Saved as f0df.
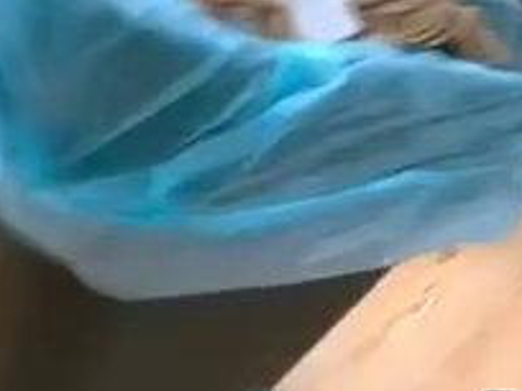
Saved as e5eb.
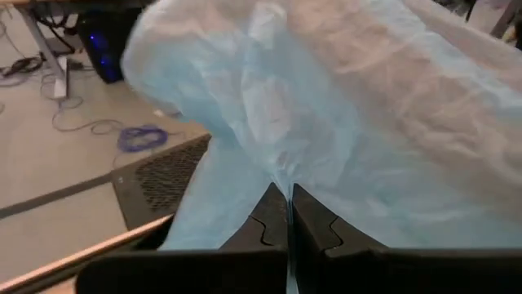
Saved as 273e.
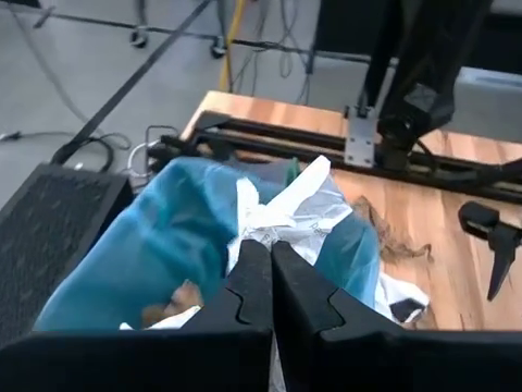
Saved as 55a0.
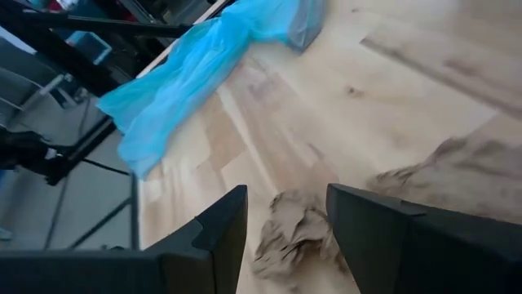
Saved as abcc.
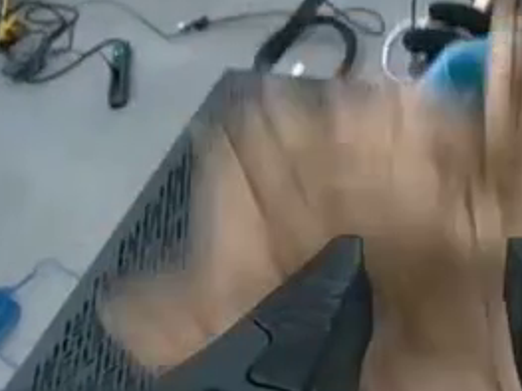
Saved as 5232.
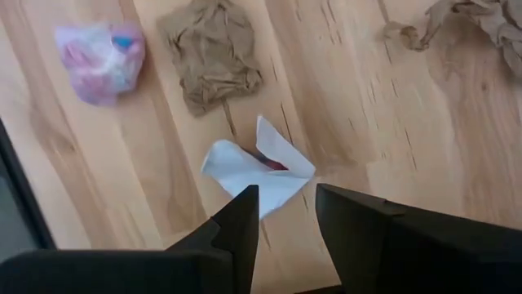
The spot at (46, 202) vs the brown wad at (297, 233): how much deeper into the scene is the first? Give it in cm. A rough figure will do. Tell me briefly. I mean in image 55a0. Estimated 251 cm.
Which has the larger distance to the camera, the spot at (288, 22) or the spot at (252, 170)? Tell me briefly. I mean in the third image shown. It would be the spot at (288, 22).
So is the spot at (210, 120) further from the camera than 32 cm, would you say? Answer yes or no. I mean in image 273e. Yes
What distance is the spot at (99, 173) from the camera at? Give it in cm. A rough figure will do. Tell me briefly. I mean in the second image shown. Roughly 153 cm from the viewpoint.
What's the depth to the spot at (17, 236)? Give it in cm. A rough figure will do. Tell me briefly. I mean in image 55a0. Close to 264 cm.
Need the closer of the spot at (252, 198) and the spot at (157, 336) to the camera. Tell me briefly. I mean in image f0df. That's the spot at (252, 198).
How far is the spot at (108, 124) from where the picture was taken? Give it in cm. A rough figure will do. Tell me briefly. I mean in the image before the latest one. I'd say 195 cm.
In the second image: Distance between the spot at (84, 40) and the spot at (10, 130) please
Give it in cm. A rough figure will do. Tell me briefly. That's roughly 83 cm.
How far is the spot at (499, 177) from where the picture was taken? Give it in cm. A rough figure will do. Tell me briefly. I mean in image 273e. 62 cm from the camera.
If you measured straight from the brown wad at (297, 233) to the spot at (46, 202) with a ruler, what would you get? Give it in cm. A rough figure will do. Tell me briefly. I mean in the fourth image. ~342 cm
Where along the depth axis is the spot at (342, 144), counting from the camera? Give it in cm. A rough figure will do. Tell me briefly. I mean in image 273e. I'd estimate 66 cm.
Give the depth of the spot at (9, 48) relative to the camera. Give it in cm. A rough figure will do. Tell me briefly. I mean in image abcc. It's 239 cm away.
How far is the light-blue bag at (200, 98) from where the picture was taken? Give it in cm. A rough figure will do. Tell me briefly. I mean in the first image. I'd say 21 cm.
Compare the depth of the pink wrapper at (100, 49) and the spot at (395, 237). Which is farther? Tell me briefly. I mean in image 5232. I'd go with the pink wrapper at (100, 49).
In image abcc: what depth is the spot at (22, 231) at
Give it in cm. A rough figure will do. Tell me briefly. Looks like 182 cm.
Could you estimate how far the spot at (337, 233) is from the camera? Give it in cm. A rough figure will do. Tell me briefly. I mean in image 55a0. Roughly 10 cm.
